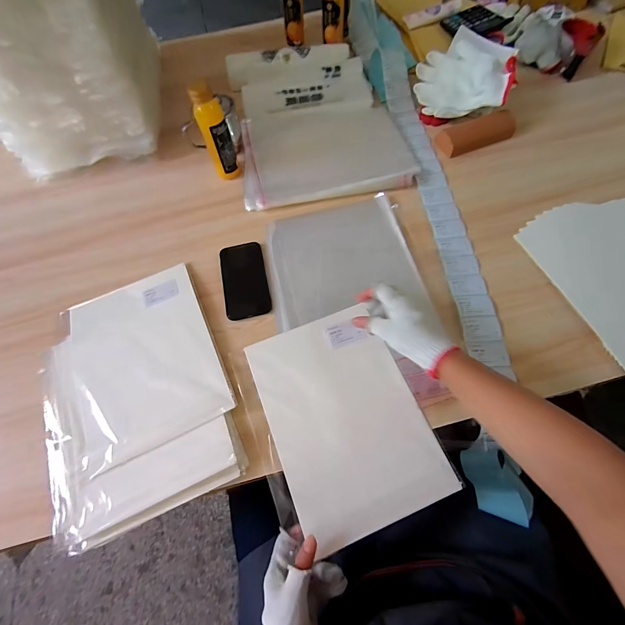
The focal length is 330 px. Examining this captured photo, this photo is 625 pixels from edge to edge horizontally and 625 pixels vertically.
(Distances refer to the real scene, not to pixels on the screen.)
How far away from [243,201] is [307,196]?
0.428 ft

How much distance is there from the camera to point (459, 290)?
21.32 inches

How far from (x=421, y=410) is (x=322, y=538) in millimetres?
209

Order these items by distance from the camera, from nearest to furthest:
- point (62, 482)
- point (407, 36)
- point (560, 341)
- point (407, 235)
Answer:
point (62, 482), point (560, 341), point (407, 235), point (407, 36)

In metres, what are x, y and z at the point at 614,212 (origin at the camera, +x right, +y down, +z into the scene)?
(0.569, -0.188, 0.615)

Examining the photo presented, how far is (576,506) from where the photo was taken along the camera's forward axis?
0.29m

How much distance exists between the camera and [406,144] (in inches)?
26.83

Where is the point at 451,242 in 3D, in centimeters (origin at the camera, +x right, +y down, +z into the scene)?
(25.0, -12.6, 58.7)

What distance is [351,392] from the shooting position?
485 millimetres

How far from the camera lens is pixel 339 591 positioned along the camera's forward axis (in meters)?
0.38

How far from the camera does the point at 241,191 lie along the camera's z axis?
26.63 inches

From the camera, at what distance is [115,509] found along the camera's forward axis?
41.8 centimetres

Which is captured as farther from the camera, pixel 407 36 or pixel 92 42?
pixel 407 36

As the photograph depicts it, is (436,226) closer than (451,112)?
Yes

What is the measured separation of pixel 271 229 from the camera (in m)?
0.62

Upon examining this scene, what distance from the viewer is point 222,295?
0.56 meters

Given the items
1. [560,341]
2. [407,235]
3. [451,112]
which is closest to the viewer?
[560,341]

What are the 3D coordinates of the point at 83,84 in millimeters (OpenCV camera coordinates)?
(-410, -407, 584)

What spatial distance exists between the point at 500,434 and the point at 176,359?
17.54 inches

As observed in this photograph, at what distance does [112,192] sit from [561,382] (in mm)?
937

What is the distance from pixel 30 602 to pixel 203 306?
1253 mm

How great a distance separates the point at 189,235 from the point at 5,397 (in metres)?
0.39

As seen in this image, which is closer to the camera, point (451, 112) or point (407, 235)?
point (407, 235)
